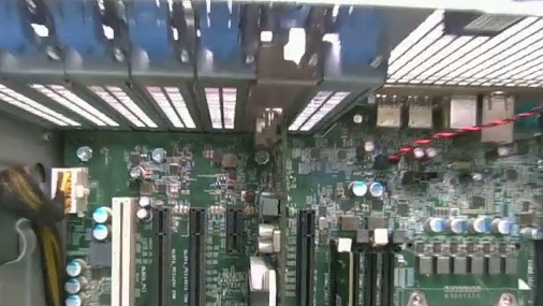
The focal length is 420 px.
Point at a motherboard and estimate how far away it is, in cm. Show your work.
Position in the image: (409, 247)
Edges: (66, 299), (535, 250)
Size in the image = √((535 - 66)² + (299 - 250)²) = 472 px
Actual size ≈ 27.5 cm
Depth = focal length × actual size / size in the image = 420 × 27.5 / 472 = 24.5 cm
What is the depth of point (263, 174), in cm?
24.5
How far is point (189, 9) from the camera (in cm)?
12.4
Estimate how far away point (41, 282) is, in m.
0.23
